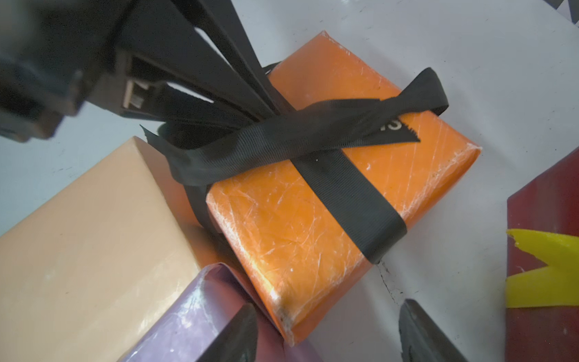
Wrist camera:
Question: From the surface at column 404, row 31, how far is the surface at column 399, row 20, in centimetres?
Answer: ~1.8 centimetres.

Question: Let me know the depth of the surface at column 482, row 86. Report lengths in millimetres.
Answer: ~223 millimetres.

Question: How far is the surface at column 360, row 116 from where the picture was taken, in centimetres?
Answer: ~12.9 centimetres.

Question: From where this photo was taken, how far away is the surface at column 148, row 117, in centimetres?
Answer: ~12.3 centimetres.

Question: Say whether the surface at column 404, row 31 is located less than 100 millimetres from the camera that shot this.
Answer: No.

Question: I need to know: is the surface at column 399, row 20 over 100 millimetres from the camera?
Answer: Yes.

